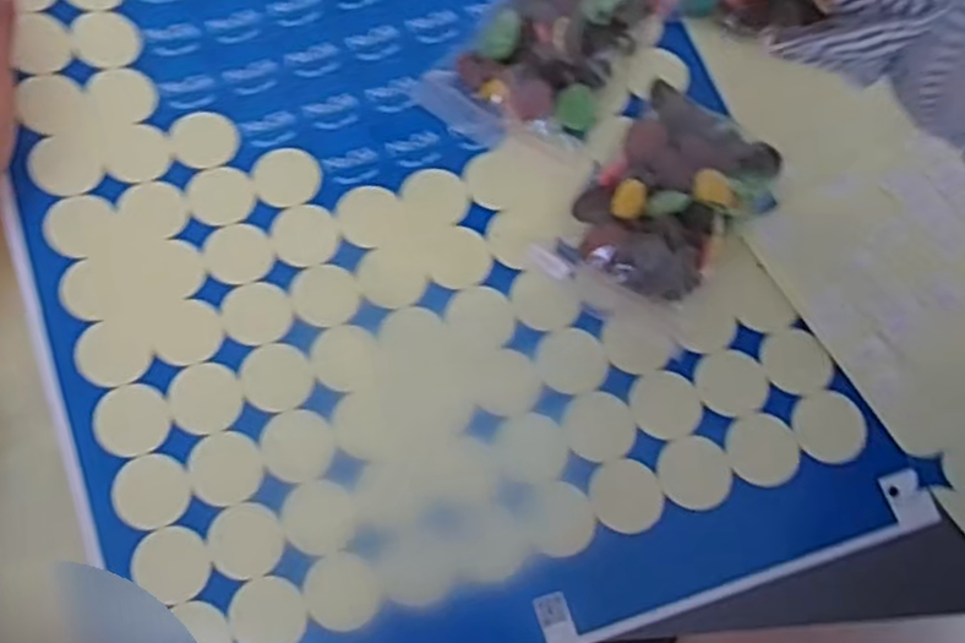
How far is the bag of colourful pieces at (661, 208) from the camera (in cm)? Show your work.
Edges: (730, 121), (600, 309)
Real size ≈ 9.9 cm
Size in pixels = sqrt((730 - 600)^2 + (309 - 121)^2) = 229 px
Focal length ≈ 840 px
Distance from the camera = focal length * real size / size in pixels = 840 * 9.9 / 229 = 36.3 cm
